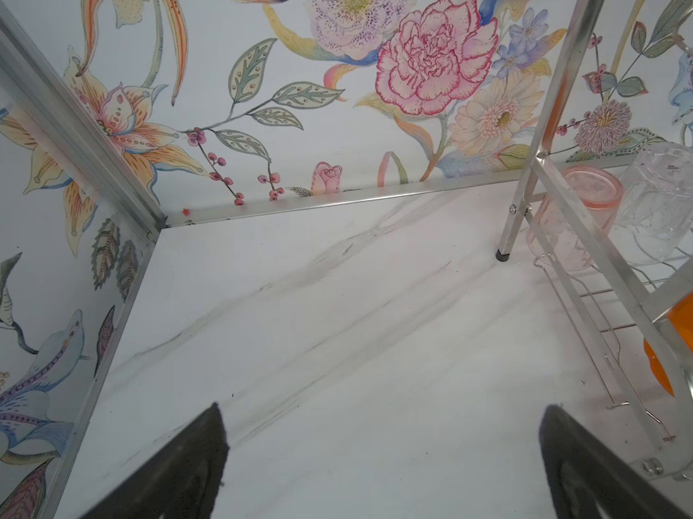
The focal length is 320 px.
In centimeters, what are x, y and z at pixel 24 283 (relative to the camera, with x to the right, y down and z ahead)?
(-32.6, 2.2, 37.2)

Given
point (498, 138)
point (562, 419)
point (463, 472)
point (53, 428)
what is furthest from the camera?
point (498, 138)

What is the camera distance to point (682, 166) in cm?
26.0

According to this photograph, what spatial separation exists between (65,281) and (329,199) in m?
0.33

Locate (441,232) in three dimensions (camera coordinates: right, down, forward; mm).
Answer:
(132, -36, 432)

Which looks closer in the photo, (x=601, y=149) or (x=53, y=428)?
(x=53, y=428)

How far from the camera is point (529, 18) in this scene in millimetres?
360

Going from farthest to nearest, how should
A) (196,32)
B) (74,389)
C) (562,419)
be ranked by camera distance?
(74,389) → (196,32) → (562,419)

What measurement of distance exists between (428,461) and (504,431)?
76mm

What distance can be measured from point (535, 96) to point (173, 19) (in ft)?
1.52

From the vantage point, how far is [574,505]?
0.08 metres

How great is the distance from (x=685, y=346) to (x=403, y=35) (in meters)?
0.38

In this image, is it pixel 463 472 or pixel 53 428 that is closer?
pixel 463 472

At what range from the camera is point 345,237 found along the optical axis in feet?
1.47

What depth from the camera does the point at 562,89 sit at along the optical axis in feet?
0.75

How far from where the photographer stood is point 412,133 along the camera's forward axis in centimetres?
46.2

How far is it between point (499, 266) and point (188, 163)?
17.63 inches

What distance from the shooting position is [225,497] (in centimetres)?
30.1

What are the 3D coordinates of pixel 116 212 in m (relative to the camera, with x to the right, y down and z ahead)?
(-0.322, -0.065, 0.496)

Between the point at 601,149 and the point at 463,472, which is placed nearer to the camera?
the point at 463,472

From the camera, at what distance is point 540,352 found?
323mm

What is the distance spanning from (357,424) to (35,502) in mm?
324

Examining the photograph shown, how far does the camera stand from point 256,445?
1.050 ft
